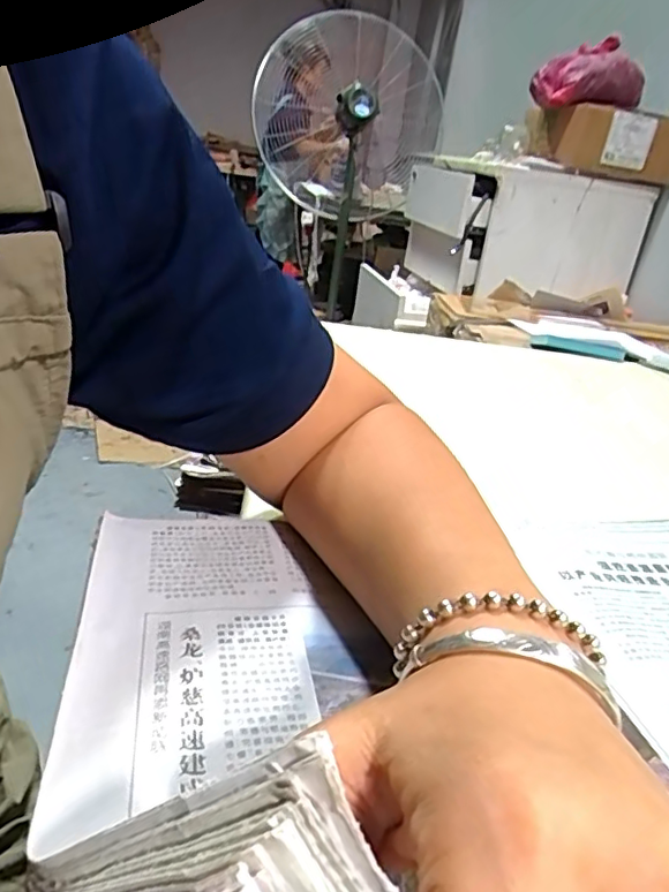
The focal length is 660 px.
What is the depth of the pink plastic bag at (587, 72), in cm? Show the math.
Edge pixels: (531, 78), (645, 77)
Actual size ≈ 25.1 cm
Apparent size = √((645 - 531)² + (78 - 77)²) = 114 px
Distance = focal length · actual size / apparent size = 660 · 25.1 / 114 = 145.3 cm
